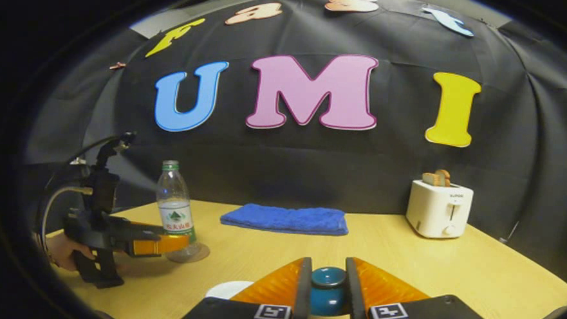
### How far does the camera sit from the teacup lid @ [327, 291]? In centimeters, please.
9.3 centimeters.

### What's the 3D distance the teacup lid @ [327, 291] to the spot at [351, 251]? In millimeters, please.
297 millimeters.

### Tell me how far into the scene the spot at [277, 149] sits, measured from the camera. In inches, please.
23.5 inches.

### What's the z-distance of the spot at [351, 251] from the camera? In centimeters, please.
34.2 centimeters.

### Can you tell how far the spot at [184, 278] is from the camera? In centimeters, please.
23.0 centimeters.

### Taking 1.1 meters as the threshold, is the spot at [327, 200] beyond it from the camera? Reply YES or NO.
NO.

